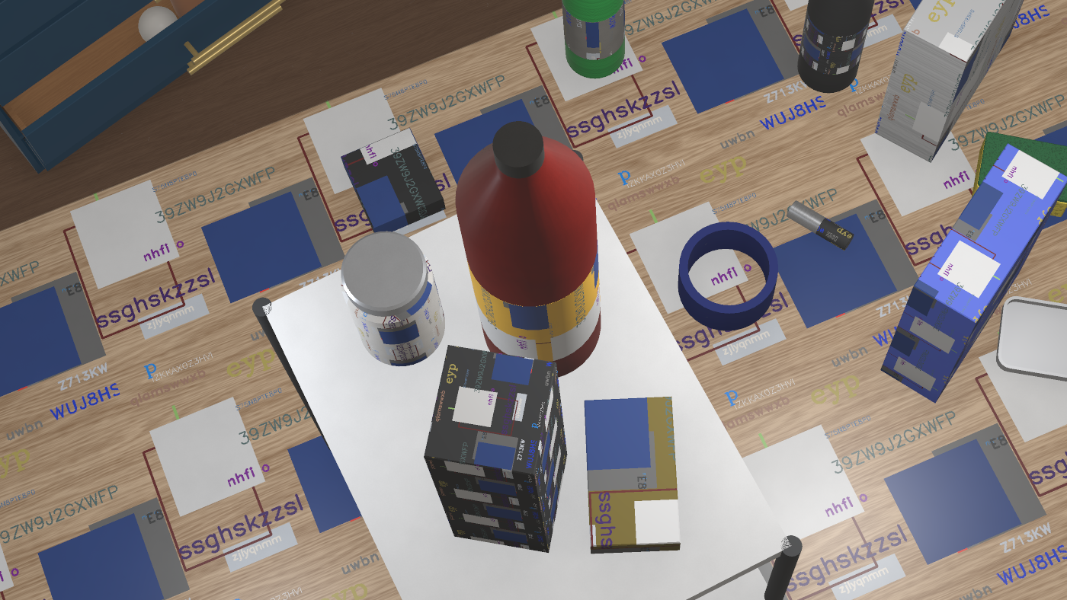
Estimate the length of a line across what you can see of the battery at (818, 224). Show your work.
Real span ≈ 6.6 cm
Endpoints: (789, 207), (849, 242)
Span in the image = sqrt((849 - 789)^2 + (242 - 207)^2) = 69 px
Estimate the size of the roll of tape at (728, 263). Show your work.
Real span ≈ 10.2 cm
Endpoints: (721, 330), (733, 222)
Span in the image = sqrt((733 - 721)^2 + (330 - 222)^2) = 109 px
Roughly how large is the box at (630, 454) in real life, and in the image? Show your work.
Real span ≈ 11.1 cm
Endpoints: (628, 398), (635, 551)
Span in the image = sqrt((635 - 628)^2 + (551 - 398)^2) = 153 px
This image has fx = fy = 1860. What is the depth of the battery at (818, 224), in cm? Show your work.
Distance = focal length * real span / span in the image = 1860 * 6.6 / 69 = 177.9 cm
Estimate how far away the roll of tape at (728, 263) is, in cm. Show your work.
Distance = focal length * real span / span in the image = 1860 * 10.2 / 109 = 174.1 cm
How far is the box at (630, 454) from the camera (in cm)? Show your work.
Distance = focal length * real span / span in the image = 1860 * 11.1 / 153 = 134.9 cm
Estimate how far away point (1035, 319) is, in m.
1.75
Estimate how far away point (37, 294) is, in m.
1.81
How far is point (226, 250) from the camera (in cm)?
181.9
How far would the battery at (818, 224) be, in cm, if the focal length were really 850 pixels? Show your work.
Distance = focal length * real span / span in the image = 850 * 6.6 / 69 = 81.3 cm
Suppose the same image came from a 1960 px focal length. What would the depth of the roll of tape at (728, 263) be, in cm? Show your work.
Distance = focal length * real span / span in the image = 1960 * 10.2 / 109 = 183.4 cm
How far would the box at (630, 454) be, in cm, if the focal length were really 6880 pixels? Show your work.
Distance = focal length * real span / span in the image = 6880 * 11.1 / 153 = 499.1 cm
